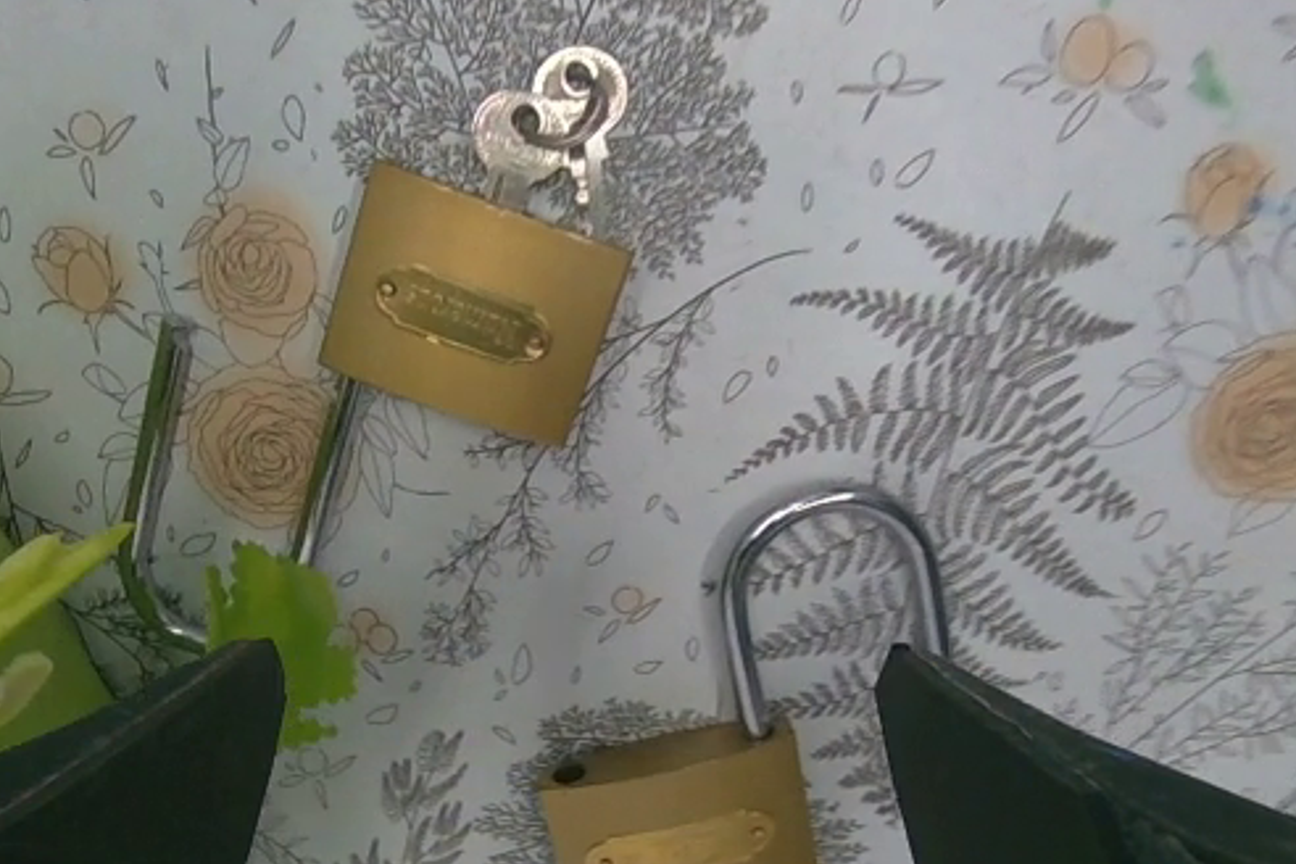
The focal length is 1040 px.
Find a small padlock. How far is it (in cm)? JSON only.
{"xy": [472, 309], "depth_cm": 21.3}
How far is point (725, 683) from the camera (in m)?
0.265
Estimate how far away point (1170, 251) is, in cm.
22.7
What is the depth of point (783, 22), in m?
0.210
